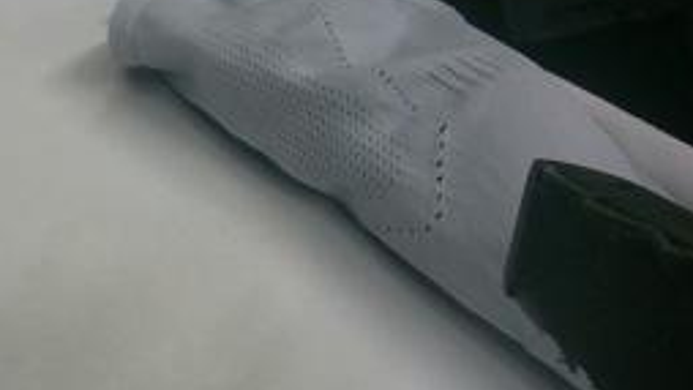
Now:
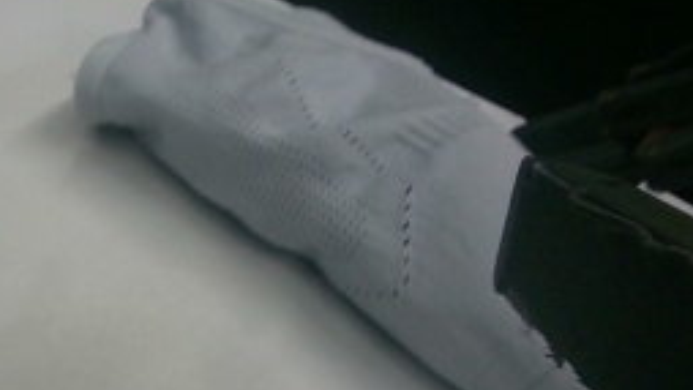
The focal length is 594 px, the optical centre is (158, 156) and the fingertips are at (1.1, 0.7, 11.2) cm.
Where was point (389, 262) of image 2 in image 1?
[422, 198]
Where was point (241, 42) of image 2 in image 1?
out of view
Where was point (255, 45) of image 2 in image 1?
out of view
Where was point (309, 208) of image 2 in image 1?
[342, 147]
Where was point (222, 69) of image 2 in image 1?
[256, 12]
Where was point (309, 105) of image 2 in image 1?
[344, 46]
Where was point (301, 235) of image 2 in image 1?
[333, 174]
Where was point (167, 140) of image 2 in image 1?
[200, 82]
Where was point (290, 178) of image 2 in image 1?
[324, 118]
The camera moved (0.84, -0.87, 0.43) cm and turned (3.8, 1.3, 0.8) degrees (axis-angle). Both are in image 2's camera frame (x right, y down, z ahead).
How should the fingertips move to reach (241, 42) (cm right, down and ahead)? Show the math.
Same point in image 1: out of view, so can't triangulate
Estimated depth ≈ 26.8 cm
Right of the camera = (x - centre x) * depth / focal length = (241 - 158) * 26.8 / 594 = 3.7 cm
Down from the camera = (y - centre y) * depth / focal length = (42 - 156) * 26.8 / 594 = -5.1 cm
Offset = (right, down, depth) - fingertips = (3.7, -5.1, 26.8) - (1.1, 0.7, 11.2) = (2.6, -5.8, 15.6) cm
Is that point where the fingertips would close? no
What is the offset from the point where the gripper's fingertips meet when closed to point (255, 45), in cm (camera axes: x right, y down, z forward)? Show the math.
Same point in image 1: out of view, so can't triangulate
Estimated depth ≈ 26.7 cm
Right of the camera = (x - centre x) * depth / focal length = (255 - 158) * 26.7 / 594 = 4.4 cm
Down from the camera = (y - centre y) * depth / focal length = (45 - 156) * 26.7 / 594 = -5.0 cm
Offset = (right, down, depth) - fingertips = (4.4, -5.0, 26.7) - (1.1, 0.7, 11.2) = (3.3, -5.7, 15.5) cm
Is that point where the fingertips would close? no
